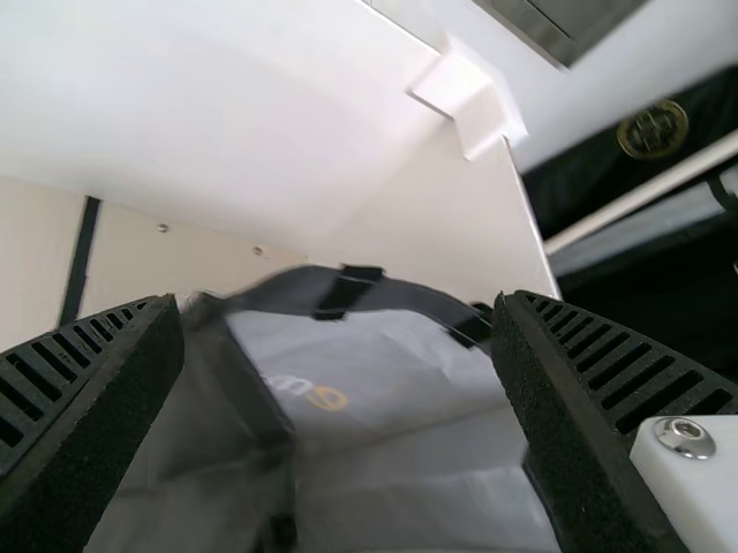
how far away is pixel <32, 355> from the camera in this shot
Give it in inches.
3.2
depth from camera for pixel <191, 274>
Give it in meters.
0.629
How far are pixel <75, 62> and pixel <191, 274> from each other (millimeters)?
287
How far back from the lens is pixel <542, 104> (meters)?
0.616
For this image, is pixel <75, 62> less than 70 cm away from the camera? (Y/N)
Y
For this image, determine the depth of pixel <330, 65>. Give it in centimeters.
46.7
